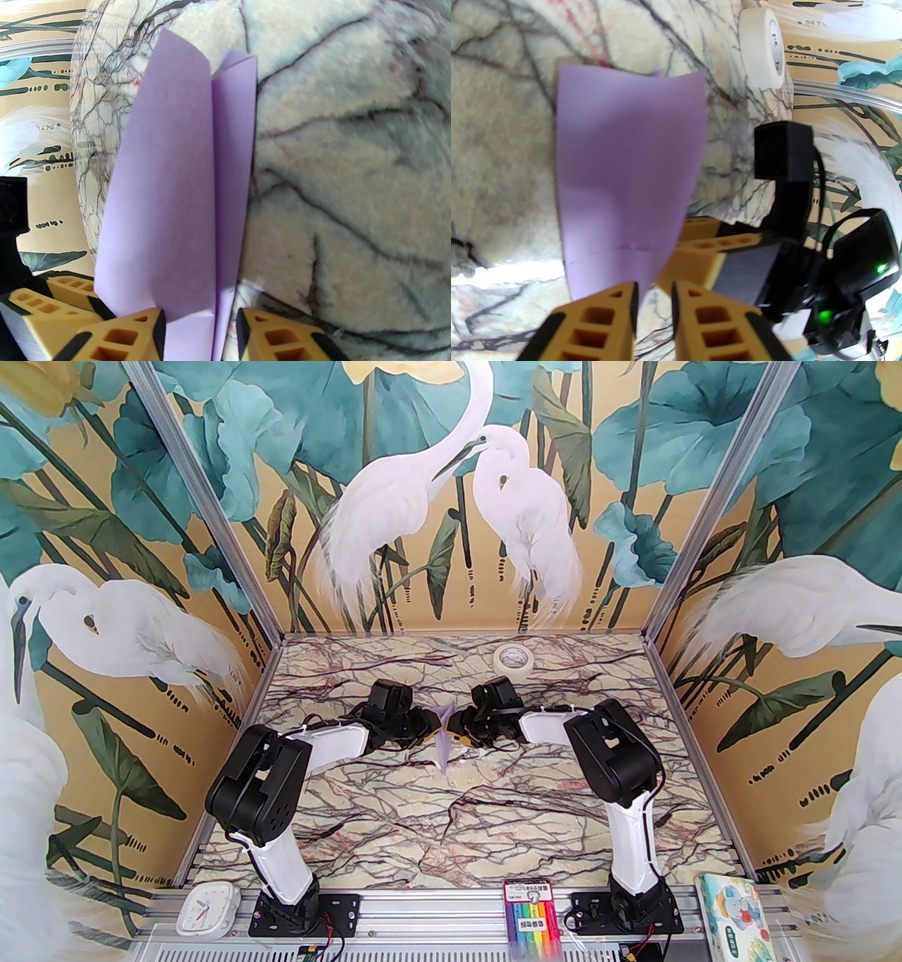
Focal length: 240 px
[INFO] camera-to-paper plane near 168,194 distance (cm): 8
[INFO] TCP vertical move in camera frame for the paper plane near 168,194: up
